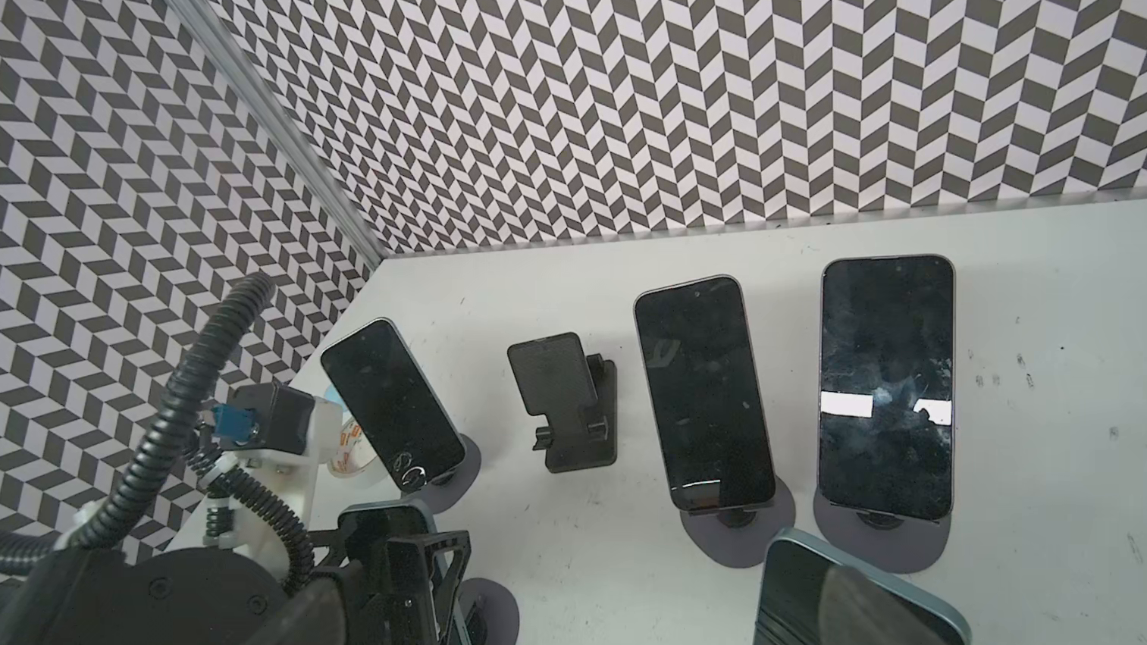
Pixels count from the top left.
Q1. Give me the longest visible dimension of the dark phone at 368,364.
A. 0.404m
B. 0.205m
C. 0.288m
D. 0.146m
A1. D. 0.146m

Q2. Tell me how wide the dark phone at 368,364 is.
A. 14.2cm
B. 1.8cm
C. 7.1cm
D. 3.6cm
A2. C. 7.1cm

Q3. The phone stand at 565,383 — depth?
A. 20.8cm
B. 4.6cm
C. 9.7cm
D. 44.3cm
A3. D. 44.3cm

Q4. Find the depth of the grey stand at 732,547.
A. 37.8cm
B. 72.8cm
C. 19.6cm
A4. A. 37.8cm

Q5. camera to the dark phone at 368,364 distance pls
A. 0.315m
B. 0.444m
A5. B. 0.444m

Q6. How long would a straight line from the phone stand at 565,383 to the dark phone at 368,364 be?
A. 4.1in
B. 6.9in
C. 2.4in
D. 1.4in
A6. B. 6.9in

